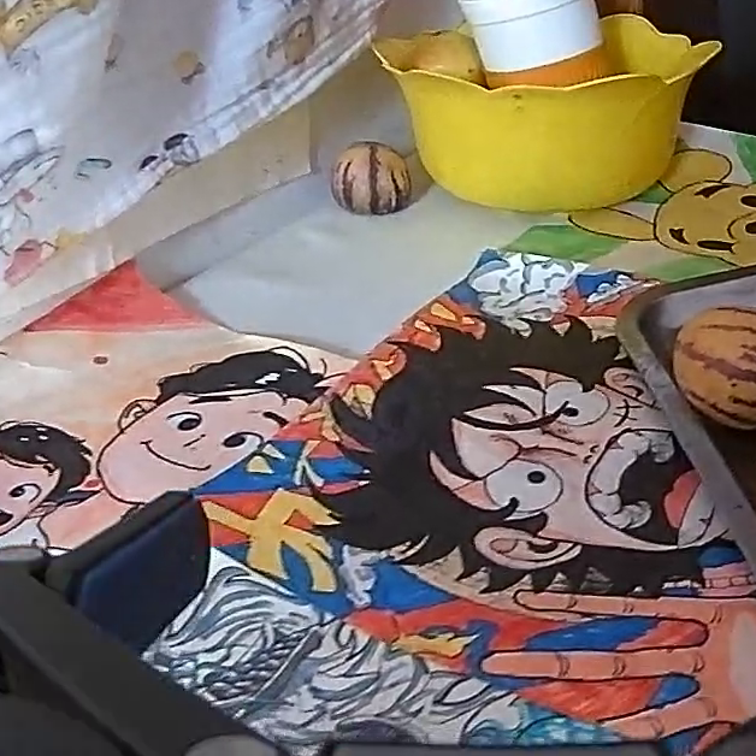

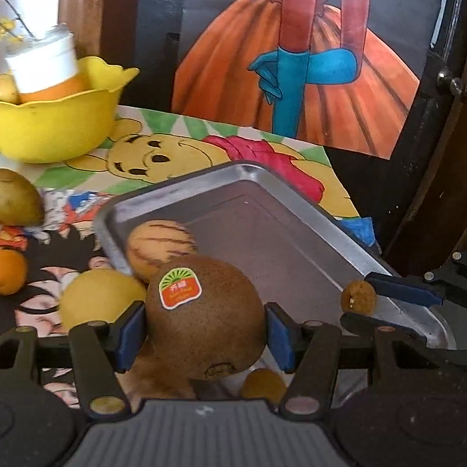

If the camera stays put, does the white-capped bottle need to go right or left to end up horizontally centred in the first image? left
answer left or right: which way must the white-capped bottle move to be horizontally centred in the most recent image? right
